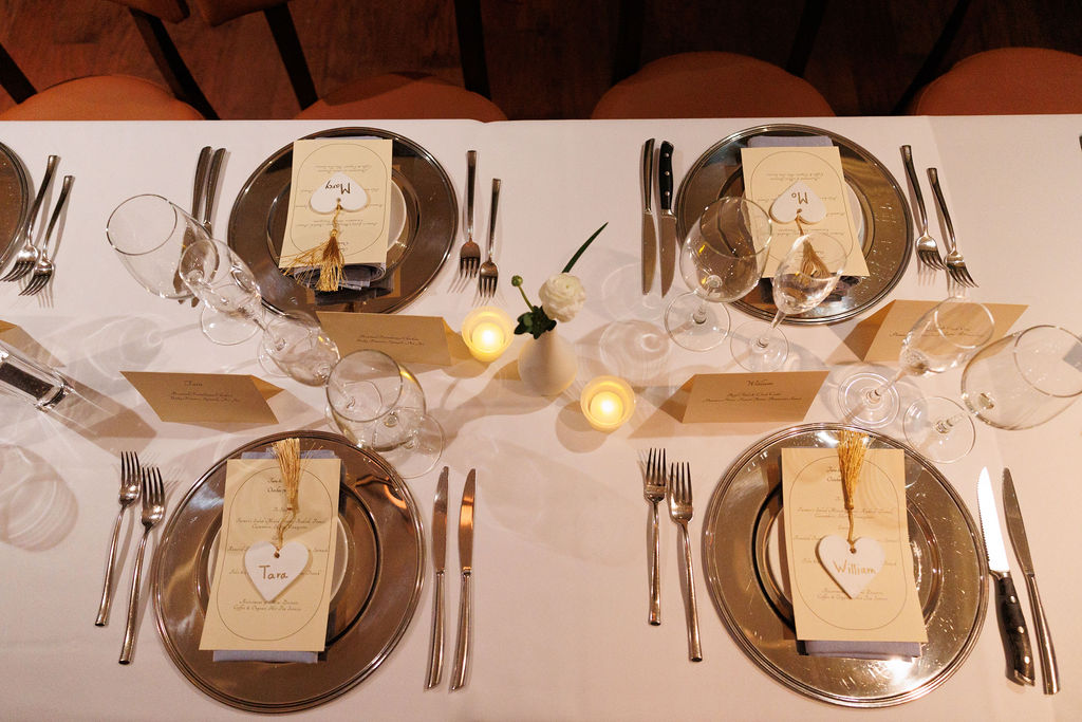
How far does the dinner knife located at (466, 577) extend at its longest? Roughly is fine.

roughly 23 cm

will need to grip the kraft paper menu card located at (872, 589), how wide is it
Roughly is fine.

roughly 13 cm

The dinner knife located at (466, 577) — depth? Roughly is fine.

roughly 84 cm

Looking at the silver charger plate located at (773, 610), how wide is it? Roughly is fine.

roughly 31 cm

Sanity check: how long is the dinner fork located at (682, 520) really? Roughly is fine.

roughly 22 cm

